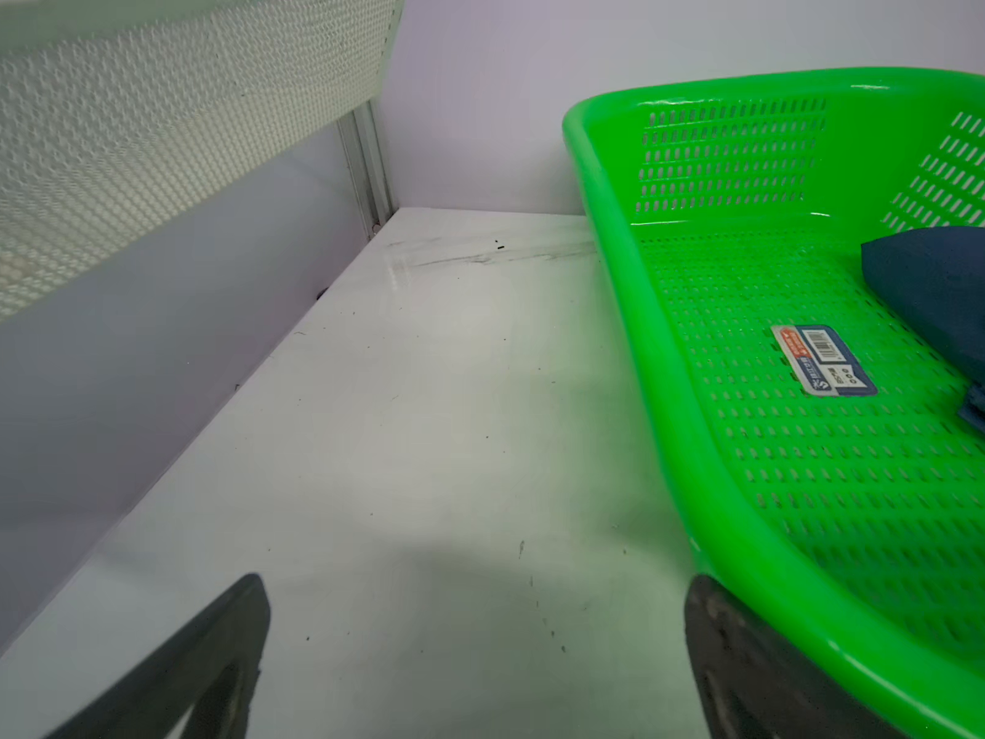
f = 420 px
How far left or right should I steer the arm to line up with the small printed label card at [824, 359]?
For the small printed label card at [824, 359]: 0.200 m right.
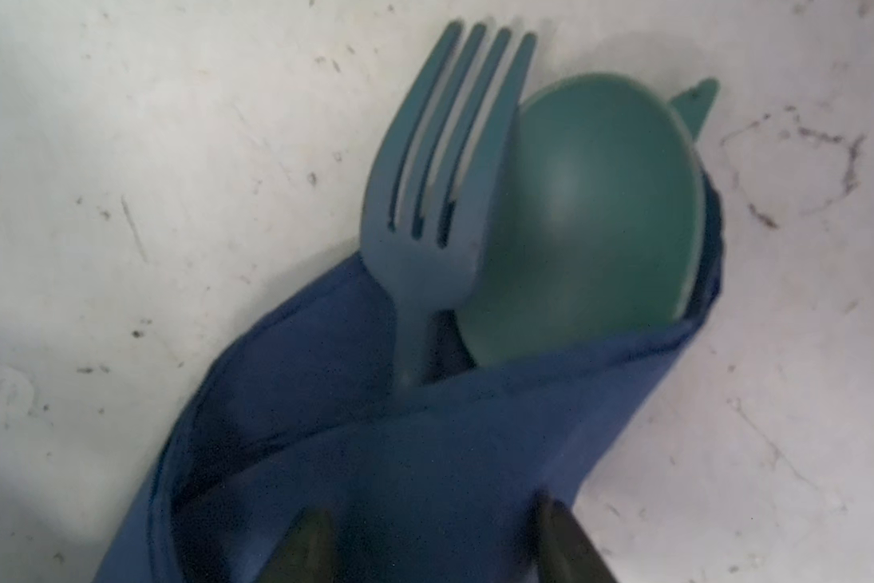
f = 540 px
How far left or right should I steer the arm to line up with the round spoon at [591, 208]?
For the round spoon at [591, 208]: 0.028 m right.
